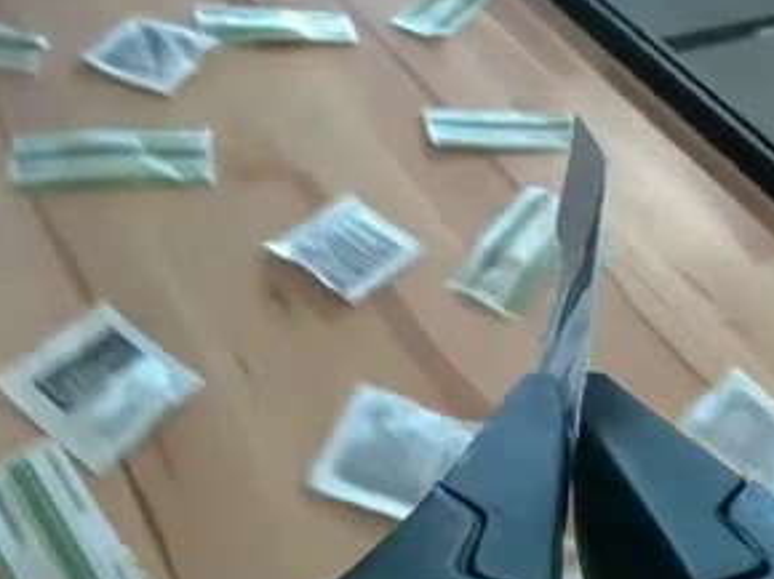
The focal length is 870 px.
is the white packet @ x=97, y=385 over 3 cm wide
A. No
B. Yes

B. Yes

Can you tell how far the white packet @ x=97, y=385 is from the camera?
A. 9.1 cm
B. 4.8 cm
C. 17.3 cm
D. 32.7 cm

D. 32.7 cm

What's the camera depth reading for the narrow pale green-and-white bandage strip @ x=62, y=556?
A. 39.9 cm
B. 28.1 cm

B. 28.1 cm

